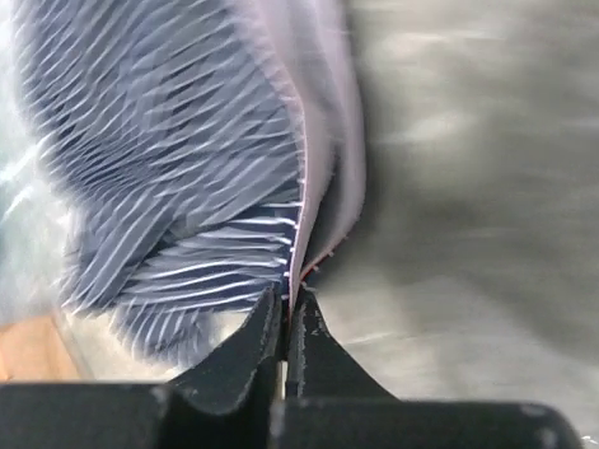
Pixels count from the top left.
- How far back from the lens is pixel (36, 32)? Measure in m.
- Approx. 0.325 meters
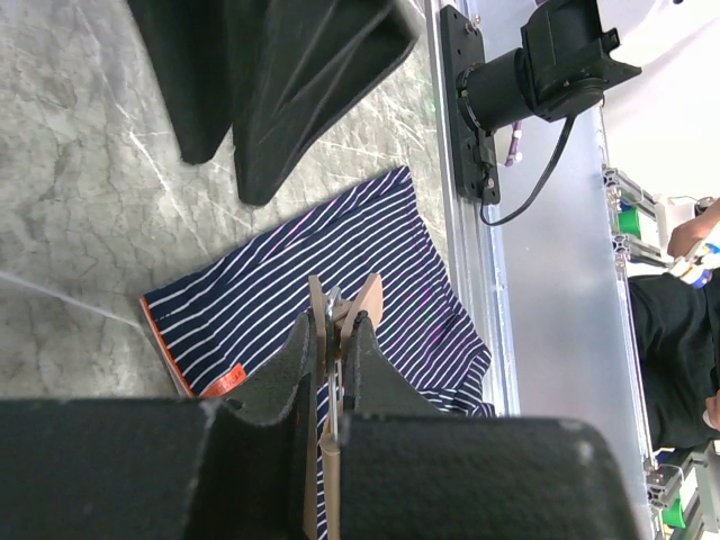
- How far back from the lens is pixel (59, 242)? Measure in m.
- Approx. 0.185 meters
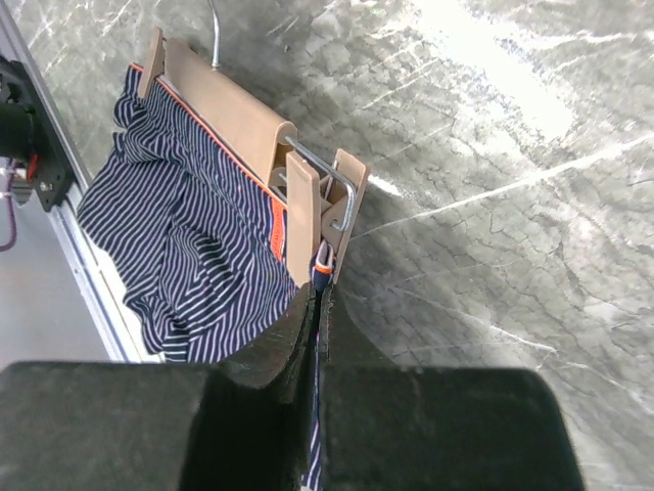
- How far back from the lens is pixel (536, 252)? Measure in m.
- Approx. 0.199 meters
